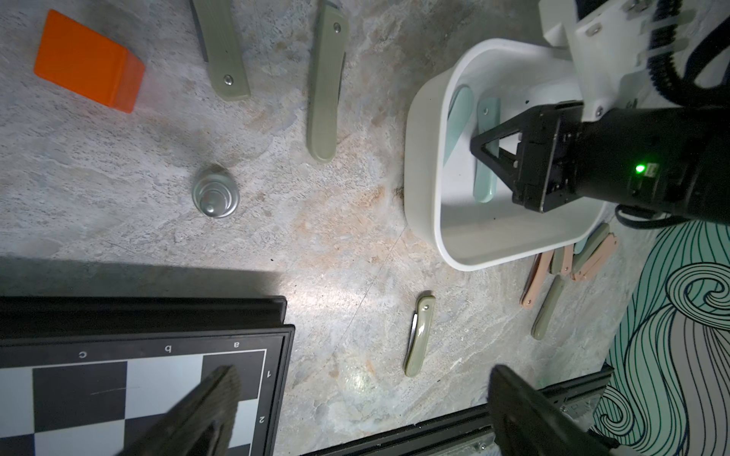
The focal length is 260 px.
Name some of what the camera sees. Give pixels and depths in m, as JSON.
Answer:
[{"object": "orange block", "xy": [89, 61], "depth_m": 0.123}, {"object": "silver pawn", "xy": [215, 191], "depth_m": 0.164}]

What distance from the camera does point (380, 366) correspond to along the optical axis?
29.6 centimetres

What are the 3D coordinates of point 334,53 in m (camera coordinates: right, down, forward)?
(-0.019, -0.123, 0.187)

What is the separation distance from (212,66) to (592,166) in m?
0.264

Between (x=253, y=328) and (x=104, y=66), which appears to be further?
(x=253, y=328)

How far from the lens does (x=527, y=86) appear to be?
0.827 feet

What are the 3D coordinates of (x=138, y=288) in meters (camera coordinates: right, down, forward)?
(-0.155, 0.036, 0.179)

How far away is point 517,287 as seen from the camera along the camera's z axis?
36.9 cm

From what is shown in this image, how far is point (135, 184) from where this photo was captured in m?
0.164

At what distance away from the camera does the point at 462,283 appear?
12.54 inches

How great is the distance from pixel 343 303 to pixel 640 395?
0.772 metres

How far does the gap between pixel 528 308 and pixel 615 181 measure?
0.266 meters

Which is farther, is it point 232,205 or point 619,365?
point 619,365

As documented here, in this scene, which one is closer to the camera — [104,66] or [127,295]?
[104,66]

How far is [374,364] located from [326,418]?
75 millimetres

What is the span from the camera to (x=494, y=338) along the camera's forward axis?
376 mm

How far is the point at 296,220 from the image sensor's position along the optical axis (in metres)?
0.213

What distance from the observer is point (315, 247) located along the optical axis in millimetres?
226
